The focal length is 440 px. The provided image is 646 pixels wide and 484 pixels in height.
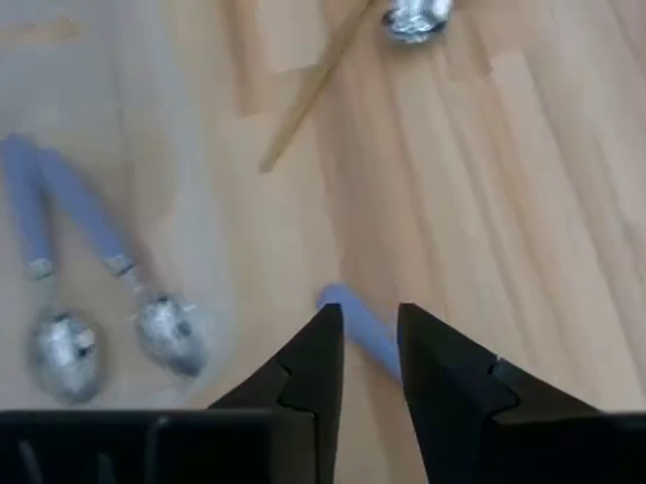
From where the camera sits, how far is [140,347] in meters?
0.25

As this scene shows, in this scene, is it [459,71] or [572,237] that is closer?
[572,237]

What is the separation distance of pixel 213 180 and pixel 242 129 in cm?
3.8

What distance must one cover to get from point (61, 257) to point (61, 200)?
0.112 feet

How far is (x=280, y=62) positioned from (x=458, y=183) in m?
0.14

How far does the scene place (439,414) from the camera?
8.1cm

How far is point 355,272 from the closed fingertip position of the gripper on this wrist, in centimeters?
14.5

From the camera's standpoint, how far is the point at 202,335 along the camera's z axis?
0.25 metres

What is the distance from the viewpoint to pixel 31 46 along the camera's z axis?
0.29 m

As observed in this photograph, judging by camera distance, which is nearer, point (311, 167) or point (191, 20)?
point (311, 167)

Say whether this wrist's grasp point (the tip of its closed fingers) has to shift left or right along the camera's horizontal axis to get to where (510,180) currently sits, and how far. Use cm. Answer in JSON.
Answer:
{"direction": "right", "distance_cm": 10.0}

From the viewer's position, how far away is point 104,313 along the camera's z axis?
25.3 centimetres

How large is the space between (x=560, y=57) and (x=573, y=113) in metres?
0.04

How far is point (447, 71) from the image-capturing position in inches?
10.94

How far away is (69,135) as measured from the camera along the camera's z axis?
0.28m

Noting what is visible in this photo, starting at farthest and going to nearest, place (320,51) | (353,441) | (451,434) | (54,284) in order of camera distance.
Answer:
(320,51) → (54,284) → (353,441) → (451,434)

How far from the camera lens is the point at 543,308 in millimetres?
246

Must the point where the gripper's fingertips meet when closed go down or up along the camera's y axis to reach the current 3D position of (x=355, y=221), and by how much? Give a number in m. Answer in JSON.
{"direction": "up", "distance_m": 0.031}

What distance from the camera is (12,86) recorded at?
28.8cm

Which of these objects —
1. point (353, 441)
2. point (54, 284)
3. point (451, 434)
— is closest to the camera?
point (451, 434)

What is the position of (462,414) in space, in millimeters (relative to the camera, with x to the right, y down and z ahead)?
(23, 29, 71)

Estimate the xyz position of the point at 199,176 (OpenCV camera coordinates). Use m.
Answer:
(-0.075, -0.040, 0.270)

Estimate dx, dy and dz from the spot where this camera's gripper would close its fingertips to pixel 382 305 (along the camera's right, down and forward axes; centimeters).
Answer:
(2.1, 1.7, 14.1)

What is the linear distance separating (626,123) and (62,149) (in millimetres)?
353

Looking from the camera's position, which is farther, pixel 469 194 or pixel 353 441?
pixel 469 194

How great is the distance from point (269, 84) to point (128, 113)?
0.09 m

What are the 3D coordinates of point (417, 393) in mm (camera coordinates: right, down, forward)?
(20, 32, 93)
